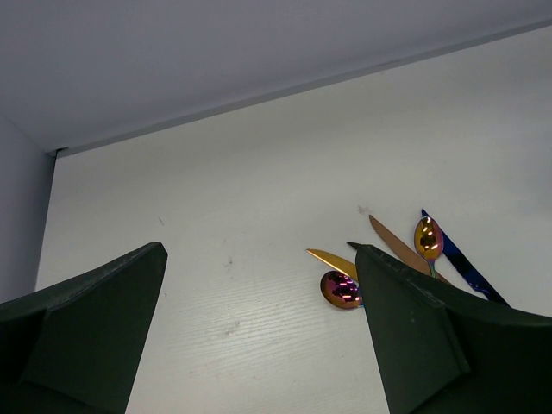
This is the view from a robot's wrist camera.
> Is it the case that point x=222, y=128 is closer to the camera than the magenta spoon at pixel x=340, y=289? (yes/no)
No.
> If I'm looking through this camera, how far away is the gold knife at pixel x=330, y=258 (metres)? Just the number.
0.432
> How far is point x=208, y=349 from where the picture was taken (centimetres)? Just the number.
40.0
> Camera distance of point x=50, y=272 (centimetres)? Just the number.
49.6
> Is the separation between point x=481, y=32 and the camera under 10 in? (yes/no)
No.
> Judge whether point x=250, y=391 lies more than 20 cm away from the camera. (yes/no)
Yes.
